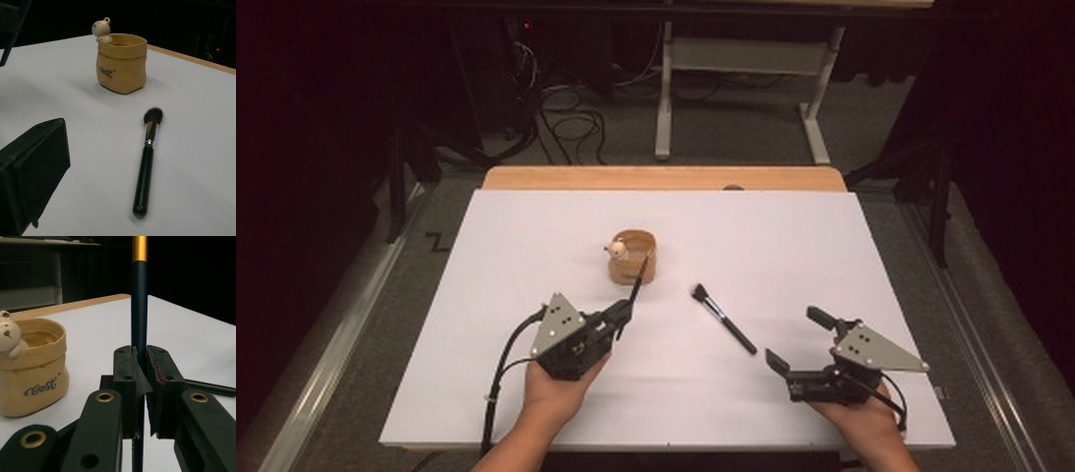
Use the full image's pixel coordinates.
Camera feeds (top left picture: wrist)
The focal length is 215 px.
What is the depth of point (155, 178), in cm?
20.1
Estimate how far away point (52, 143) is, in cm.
7.6
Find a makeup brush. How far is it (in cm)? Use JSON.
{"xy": [147, 157], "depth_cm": 20.6}
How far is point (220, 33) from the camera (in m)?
1.884
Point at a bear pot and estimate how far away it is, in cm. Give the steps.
Position in the image: (121, 61)
Edges: (96, 63), (144, 64)
Size in the image = sqrt((144 - 96)**2 + (64 - 63)**2) = 48 px
Physical size ~ 7.6 cm
Depth = focal length * physical size / size in the image = 215 * 7.6 / 48 = 34.0 cm
